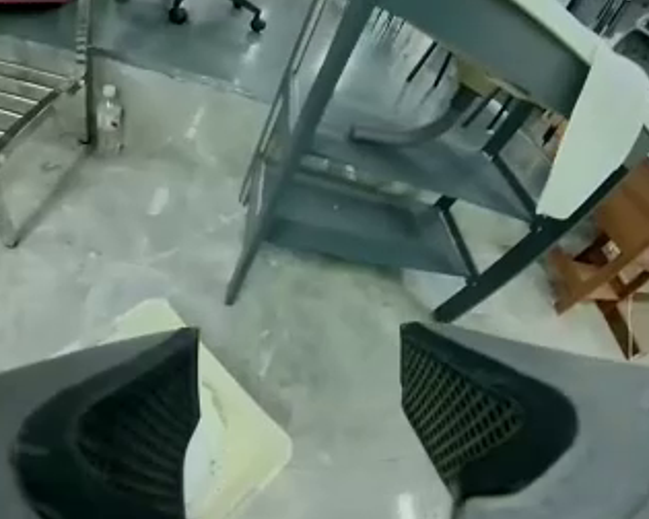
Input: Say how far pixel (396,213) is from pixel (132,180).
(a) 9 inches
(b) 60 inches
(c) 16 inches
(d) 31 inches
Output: (d)
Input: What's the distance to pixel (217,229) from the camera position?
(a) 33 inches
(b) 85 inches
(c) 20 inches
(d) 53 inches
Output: (a)
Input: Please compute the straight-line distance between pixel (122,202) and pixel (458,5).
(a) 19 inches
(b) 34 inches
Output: (b)
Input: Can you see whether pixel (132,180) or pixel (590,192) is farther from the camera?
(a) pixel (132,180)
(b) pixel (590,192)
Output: (a)
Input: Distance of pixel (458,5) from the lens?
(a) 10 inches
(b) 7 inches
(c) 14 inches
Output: (a)
